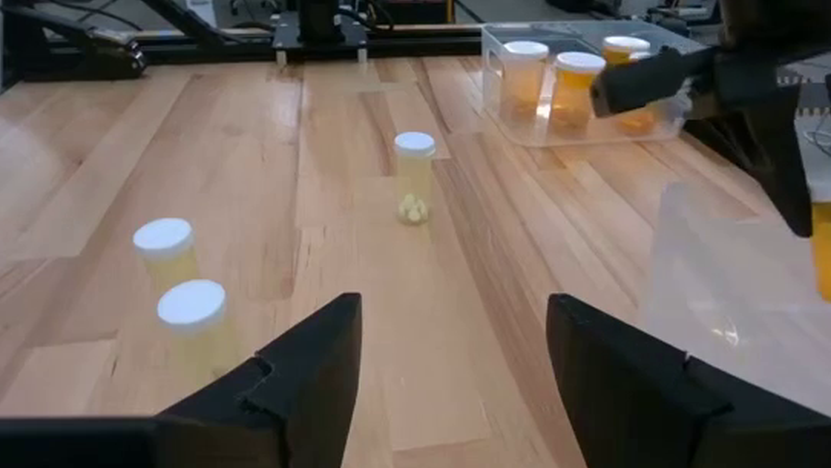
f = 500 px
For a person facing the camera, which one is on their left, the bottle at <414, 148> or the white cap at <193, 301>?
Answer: the bottle
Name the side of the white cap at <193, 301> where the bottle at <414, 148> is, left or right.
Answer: right
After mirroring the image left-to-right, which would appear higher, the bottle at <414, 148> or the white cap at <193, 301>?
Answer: the bottle
